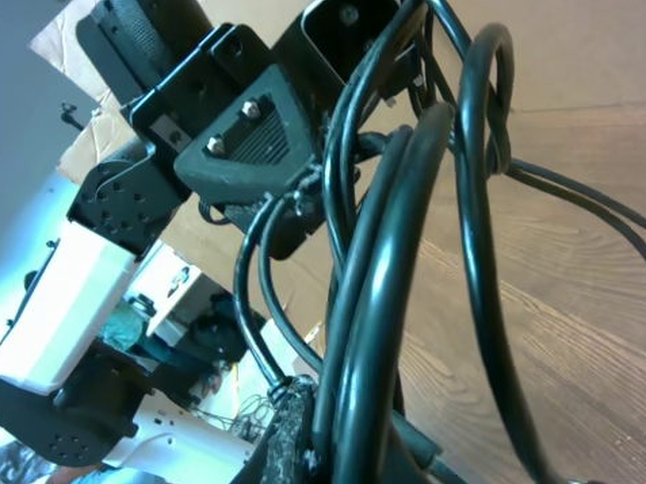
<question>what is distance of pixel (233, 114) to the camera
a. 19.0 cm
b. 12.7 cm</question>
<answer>a</answer>
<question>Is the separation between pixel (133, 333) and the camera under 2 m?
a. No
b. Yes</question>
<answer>a</answer>
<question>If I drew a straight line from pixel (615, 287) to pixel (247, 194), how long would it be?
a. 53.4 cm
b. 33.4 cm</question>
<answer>a</answer>
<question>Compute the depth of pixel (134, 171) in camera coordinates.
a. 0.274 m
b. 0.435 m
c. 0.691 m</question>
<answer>a</answer>
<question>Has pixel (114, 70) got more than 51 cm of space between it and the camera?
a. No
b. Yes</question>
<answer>a</answer>
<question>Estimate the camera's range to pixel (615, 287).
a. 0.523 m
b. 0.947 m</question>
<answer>a</answer>
